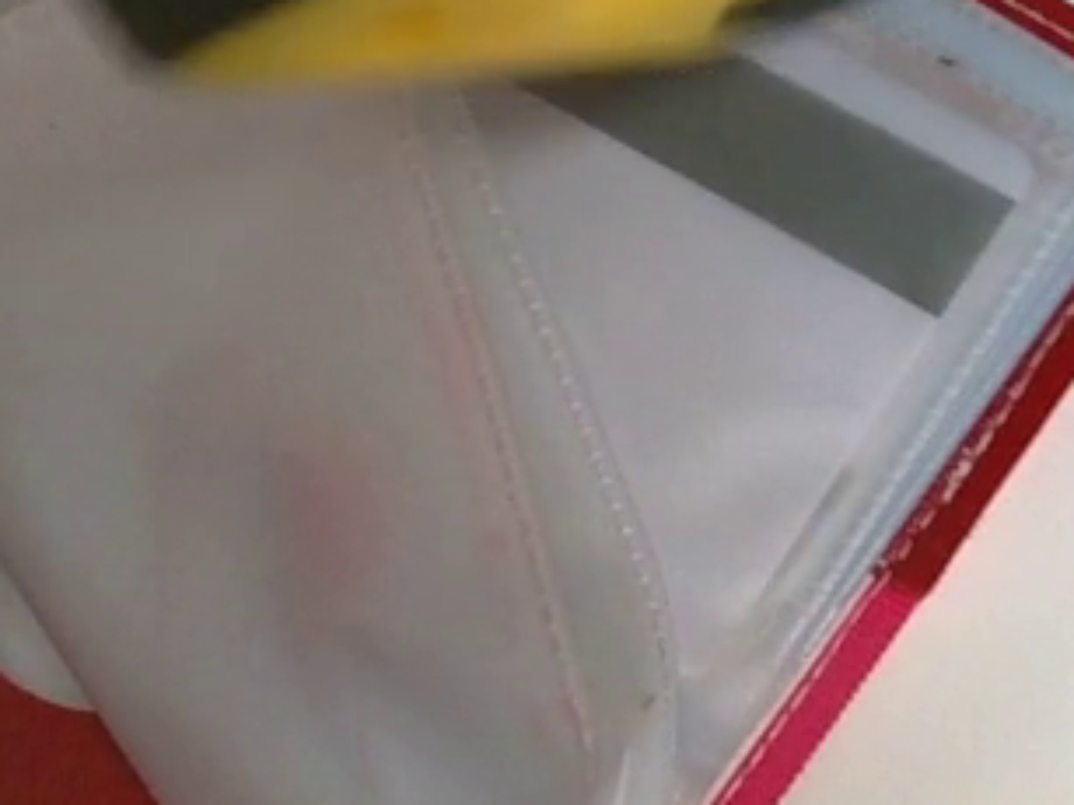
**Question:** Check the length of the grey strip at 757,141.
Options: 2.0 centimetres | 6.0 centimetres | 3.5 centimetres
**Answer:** 3.5 centimetres

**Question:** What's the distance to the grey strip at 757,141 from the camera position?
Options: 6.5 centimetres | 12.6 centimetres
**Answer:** 12.6 centimetres

